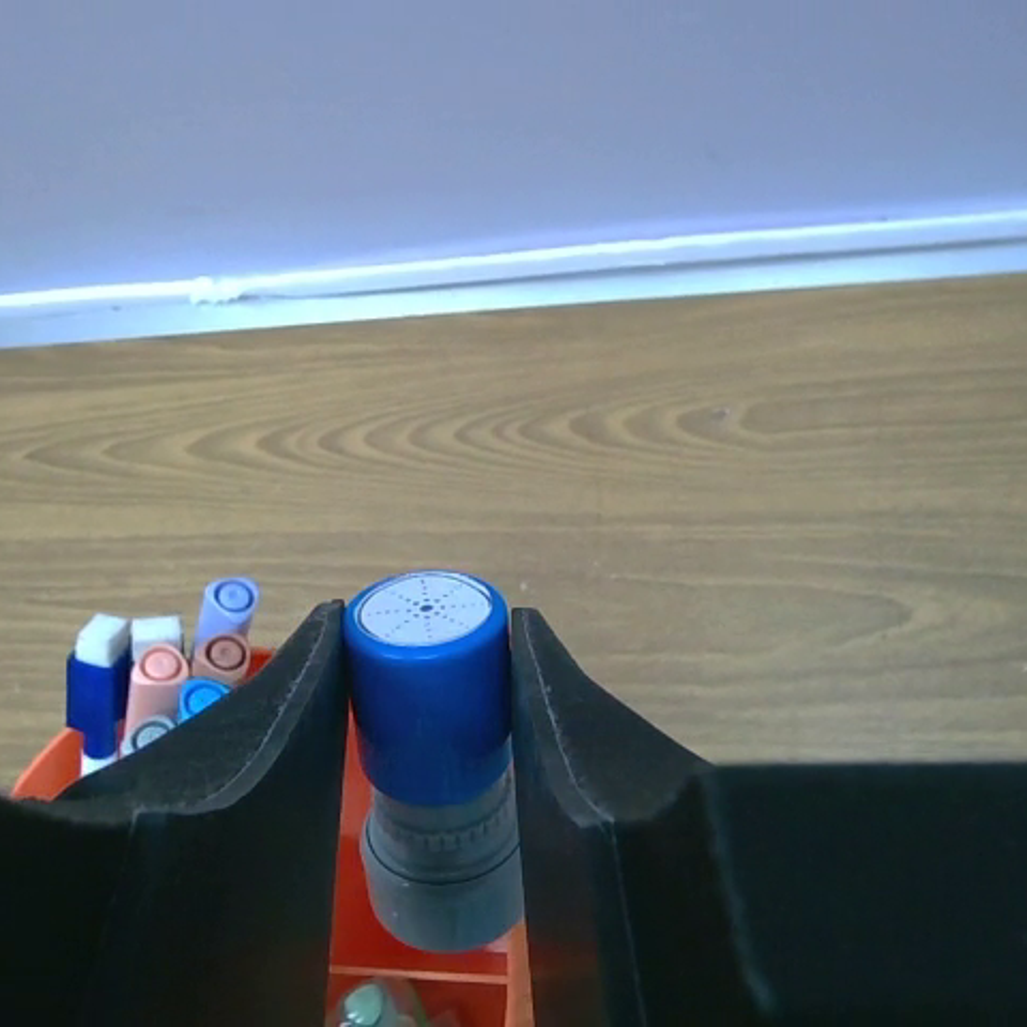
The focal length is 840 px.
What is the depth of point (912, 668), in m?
0.267
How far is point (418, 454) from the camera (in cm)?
34.9
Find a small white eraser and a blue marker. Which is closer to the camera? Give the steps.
Small white eraser: pixel (101, 642), depth ≈ 20.6 cm
Blue marker: pixel (424, 630), depth ≈ 12.6 cm
Comparison: 12.6 < 20.6
Answer: blue marker
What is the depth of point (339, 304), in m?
0.397
